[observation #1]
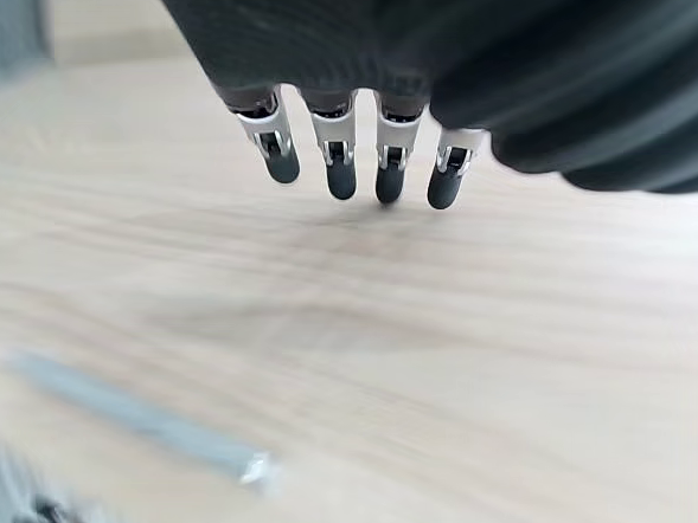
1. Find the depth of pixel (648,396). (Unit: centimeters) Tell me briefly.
Maybe 8.8 cm.
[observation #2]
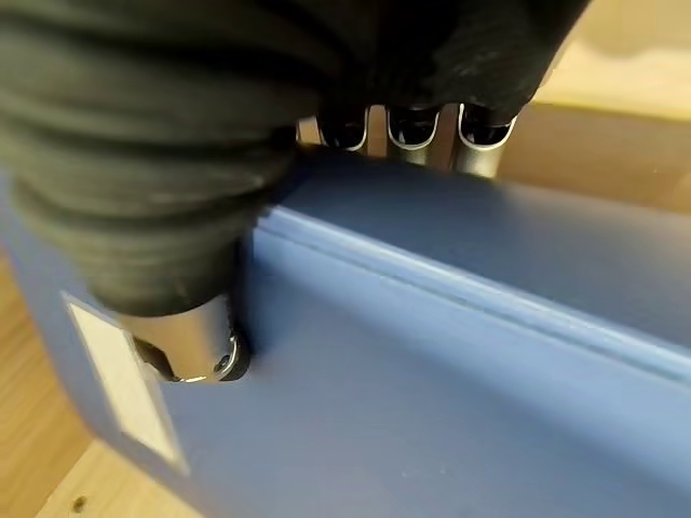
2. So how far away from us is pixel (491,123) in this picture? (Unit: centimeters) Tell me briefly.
The camera is 10.8 cm from pixel (491,123).
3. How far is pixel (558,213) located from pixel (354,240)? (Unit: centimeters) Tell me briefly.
roughly 5.1 cm
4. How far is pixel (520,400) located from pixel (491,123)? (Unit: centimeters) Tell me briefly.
It comes to 8.4 cm.
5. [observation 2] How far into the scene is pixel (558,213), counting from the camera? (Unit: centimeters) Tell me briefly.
About 8.1 cm from the camera.
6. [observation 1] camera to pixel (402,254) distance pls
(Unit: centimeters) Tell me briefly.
I'd estimate 16.0 cm.
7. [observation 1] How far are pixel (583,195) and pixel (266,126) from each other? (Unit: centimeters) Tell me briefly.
They're about 14.0 cm apart.
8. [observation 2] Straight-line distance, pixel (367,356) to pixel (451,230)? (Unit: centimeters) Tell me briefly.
It's about 3.6 cm.
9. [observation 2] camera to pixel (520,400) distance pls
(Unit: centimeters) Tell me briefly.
Estimated at 7.4 cm.
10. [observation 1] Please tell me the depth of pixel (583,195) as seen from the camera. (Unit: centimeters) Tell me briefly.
Depth: 16.7 cm.
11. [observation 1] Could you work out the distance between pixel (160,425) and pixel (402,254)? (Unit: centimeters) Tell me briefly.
My estimate is 10.7 cm.
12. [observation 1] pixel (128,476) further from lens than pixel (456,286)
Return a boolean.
False
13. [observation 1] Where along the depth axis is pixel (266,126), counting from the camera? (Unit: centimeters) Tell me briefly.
Estimated at 14.9 cm.
